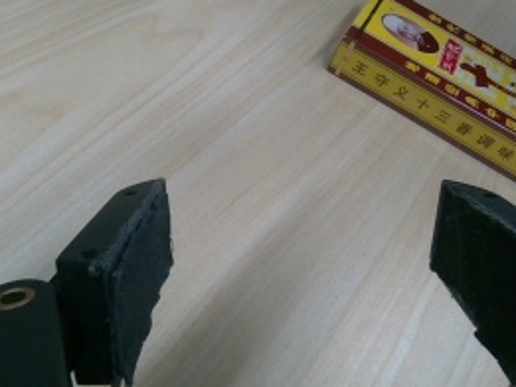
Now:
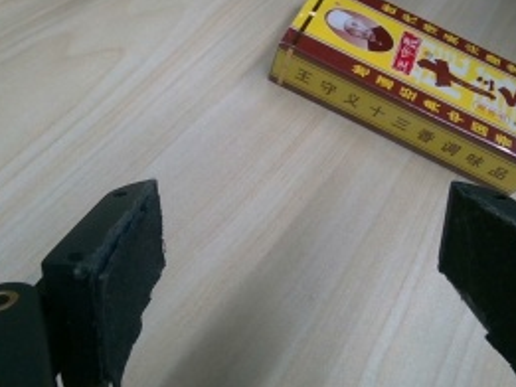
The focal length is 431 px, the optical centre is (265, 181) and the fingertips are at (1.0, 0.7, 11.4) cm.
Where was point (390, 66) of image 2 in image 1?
[437, 65]
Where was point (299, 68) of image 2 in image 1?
[357, 60]
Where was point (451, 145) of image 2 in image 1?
[486, 138]
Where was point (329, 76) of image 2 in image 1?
[384, 69]
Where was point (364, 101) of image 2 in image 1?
[413, 94]
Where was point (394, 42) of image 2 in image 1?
[440, 46]
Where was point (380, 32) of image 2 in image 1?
[428, 37]
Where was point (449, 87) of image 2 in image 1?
[487, 89]
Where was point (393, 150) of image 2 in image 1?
[433, 141]
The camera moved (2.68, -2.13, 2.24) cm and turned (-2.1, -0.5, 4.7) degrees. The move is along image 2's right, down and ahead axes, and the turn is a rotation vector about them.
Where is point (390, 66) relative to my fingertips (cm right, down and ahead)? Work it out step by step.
Same point in image 1: (437, 65)
Lens distortion: small
With the camera's turn undone = (437, 65) rotated by (2.1, 0.5, -4.7) degrees = (432, 33)
Parallax in x = 432 - 390 = 42 px
Pixels from centre = 432 - 265 = 167 px
Depth = (focal length * move right - pixels from centre * move ahead) / parallax = (431 * 2.68 - 167 * 2.24) / 42 = (1155.08 - 374.08) / 42 = 781 / 42 = 18.6 cm
Right of the camera = (x - centre x) * depth / focal length = (390 - 265) * 18.6 / 431 = 5.4 cm
Down from the camera = (y - centre y) * depth / focal length = (66 - 181) * 18.6 / 431 = -5.0 cm
From the fingertips = (right, down, depth) - fingertips = (5.4, -5.0, 18.6) - (1.0, 0.7, 11.4) = (4.4, -5.7, 7.2) cm
Between the fingers? no
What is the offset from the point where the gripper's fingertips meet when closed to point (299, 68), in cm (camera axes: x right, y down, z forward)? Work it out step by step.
Same point in image 1: (357, 60)
Lens distortion: small
With the camera's turn undone = (357, 60) rotated by (2.1, 0.5, -4.7) degrees = (351, 35)
Parallax in x = 351 - 299 = 52 px
Pixels from centre = 351 - 265 = 86 px
Depth = (focal length * move right - pixels from centre * move ahead) / parallax = (431 * 2.68 - 86 * 2.24) / 52 = (1155.08 - 192.64) / 52 = 962.44 / 52 = 18.5 cm
Right of the camera = (x - centre x) * depth / focal length = (299 - 265) * 18.5 / 431 = 1.5 cm
Down from the camera = (y - centre y) * depth / focal length = (68 - 181) * 18.5 / 431 = -4.9 cm
From the fingertips = (right, down, depth) - fingertips = (1.5, -4.9, 18.5) - (1.0, 0.7, 11.4) = (0.5, -5.6, 7.1) cm
Between the fingers? no
